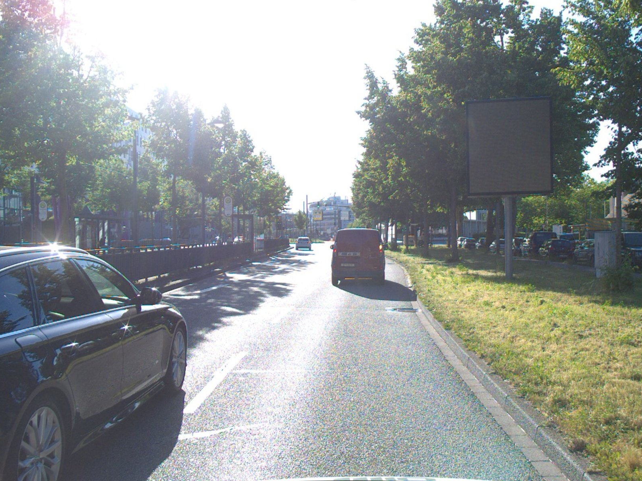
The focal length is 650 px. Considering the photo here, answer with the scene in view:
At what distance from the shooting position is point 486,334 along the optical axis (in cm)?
938

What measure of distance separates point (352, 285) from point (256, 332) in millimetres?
10774

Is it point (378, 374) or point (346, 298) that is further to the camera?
point (346, 298)

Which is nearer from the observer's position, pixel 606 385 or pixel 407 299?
pixel 606 385

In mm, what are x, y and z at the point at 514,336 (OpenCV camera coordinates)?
(2745, 1307, 9097)

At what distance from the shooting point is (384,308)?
14.9 meters

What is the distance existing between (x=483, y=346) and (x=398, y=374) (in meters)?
1.45

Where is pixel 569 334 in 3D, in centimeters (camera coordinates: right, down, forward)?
(346, 124, 889)

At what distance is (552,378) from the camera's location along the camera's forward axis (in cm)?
637

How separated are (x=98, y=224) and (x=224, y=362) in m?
45.4

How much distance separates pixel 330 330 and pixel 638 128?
8.68 m

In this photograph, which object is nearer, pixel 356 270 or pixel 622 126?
pixel 622 126

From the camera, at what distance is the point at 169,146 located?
23.5m

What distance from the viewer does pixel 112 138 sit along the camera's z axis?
51.4 ft

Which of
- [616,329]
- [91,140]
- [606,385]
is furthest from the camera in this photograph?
[91,140]

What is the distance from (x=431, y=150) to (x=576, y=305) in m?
21.8

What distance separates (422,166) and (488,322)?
1012 inches

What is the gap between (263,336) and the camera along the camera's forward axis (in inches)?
411

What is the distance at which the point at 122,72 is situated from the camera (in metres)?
15.1

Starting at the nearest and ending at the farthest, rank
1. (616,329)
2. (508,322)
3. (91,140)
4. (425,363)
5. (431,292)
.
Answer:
(425,363) < (616,329) < (508,322) < (91,140) < (431,292)

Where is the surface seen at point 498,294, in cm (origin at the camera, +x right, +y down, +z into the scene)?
(413, 119, 1493)

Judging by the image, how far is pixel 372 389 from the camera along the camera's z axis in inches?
268

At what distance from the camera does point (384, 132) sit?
107ft
